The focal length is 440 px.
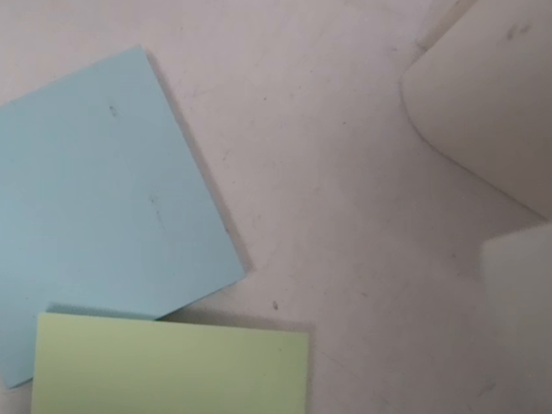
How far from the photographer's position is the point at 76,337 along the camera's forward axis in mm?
110

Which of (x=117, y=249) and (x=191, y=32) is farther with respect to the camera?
(x=191, y=32)

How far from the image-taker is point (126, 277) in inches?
4.74

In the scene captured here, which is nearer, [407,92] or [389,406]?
[389,406]

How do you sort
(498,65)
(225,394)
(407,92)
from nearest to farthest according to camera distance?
(225,394) < (498,65) < (407,92)

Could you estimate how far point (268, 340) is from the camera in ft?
0.417

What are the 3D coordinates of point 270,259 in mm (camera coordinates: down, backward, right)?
(15, -142, -2)

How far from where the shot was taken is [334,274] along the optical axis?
147 mm

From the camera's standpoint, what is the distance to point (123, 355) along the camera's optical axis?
113 millimetres

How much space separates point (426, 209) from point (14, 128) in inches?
5.13

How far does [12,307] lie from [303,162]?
0.100 meters

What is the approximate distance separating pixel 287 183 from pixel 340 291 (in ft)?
0.115

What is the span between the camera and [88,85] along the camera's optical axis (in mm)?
131

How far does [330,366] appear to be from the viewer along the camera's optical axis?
13.9 cm

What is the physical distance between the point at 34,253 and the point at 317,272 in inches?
3.39

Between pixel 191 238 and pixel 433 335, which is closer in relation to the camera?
pixel 191 238

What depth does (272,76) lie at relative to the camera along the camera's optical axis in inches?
6.30

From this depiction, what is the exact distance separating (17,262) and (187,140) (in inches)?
2.57

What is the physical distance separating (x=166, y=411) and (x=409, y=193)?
0.099 metres

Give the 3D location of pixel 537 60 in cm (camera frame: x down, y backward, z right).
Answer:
(-3.0, -13.3, 5.6)

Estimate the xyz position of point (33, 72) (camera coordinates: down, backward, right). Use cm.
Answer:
(-4.3, -13.6, -7.9)

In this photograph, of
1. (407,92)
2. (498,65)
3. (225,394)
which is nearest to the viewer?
(225,394)

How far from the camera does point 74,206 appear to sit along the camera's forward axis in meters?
0.121
